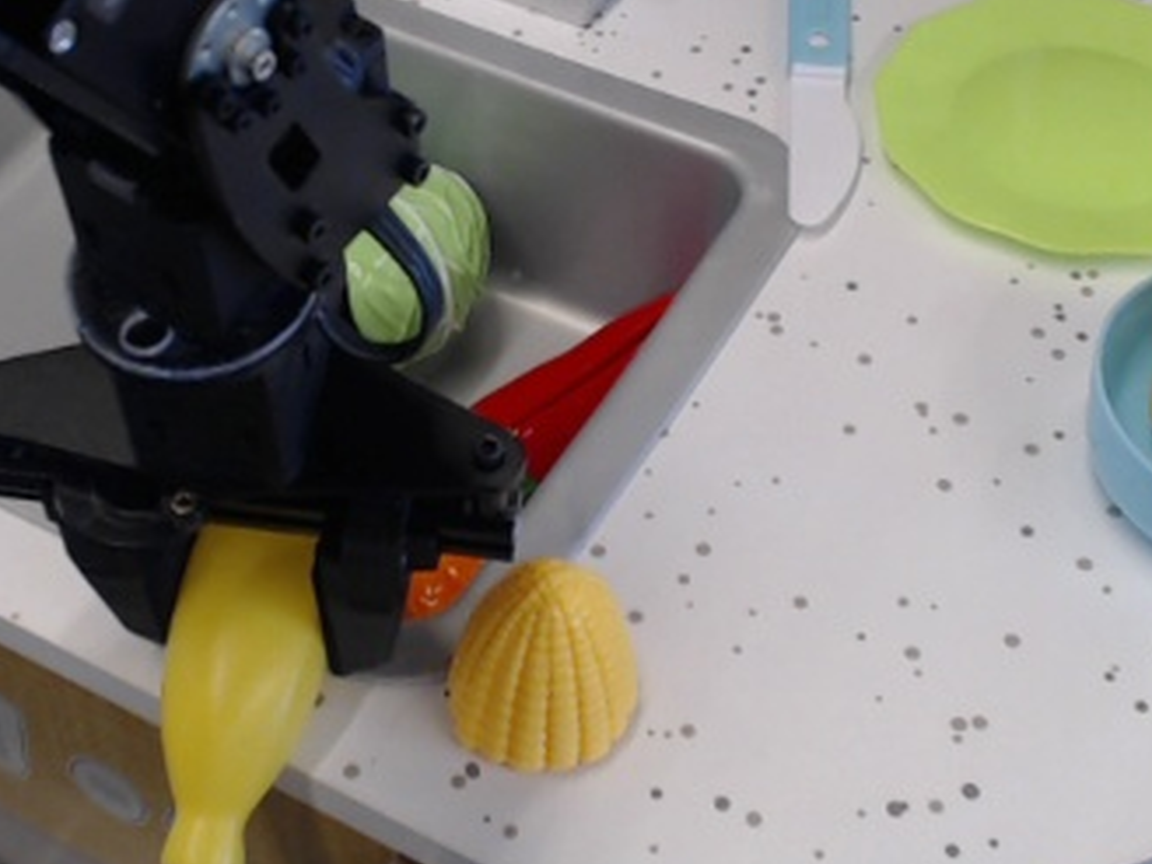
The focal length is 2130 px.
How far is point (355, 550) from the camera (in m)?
0.37
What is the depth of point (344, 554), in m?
0.37
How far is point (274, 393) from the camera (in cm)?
33.8
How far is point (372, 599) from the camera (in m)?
0.38
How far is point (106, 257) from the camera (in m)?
0.32
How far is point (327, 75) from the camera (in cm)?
29.1
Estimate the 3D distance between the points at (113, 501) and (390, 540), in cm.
5.1
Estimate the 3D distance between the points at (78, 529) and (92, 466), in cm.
1.1
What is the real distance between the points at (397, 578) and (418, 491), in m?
0.02
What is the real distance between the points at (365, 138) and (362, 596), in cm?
10.4
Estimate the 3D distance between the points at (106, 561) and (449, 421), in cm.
7.0
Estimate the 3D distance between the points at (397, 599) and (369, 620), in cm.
1.0
